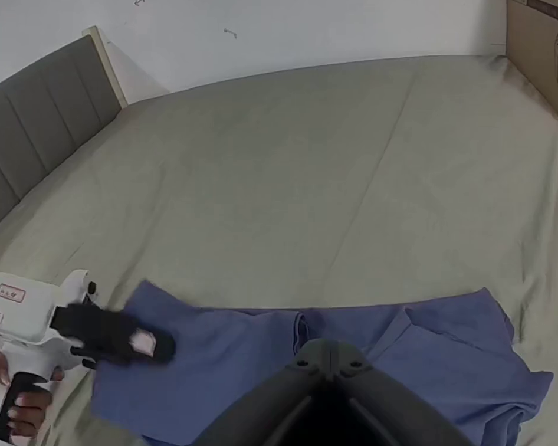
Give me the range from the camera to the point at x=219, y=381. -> 31.1cm
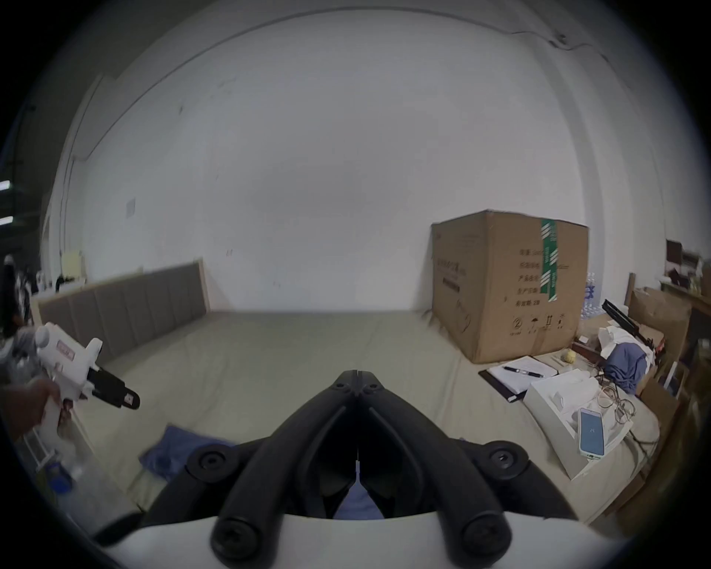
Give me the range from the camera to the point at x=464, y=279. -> 70.8cm
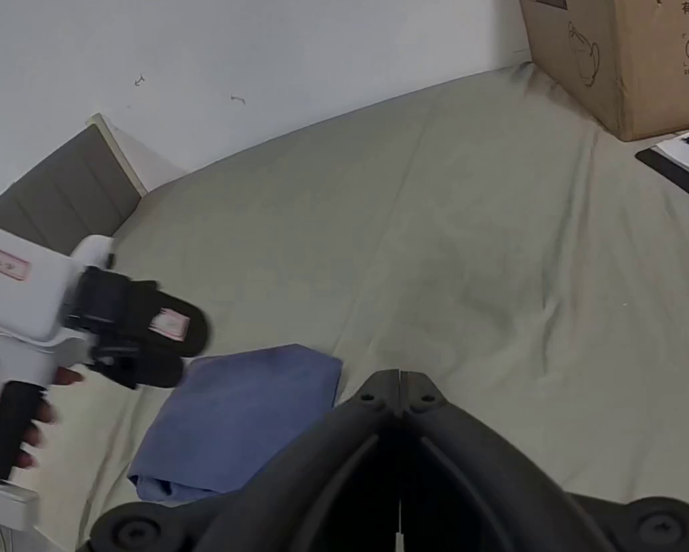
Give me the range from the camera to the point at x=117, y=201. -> 128.1cm
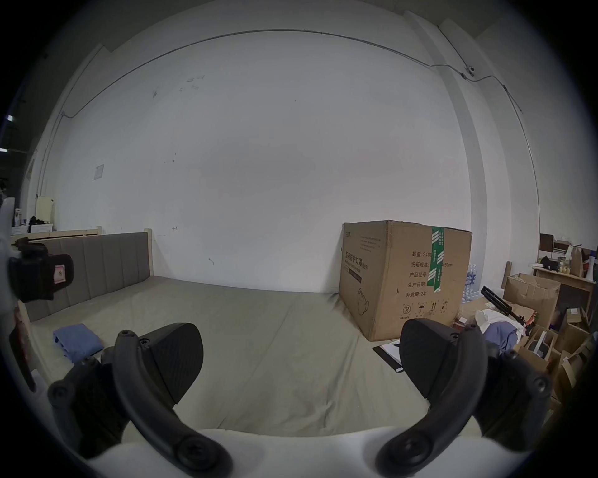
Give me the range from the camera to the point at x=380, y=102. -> 113.7cm
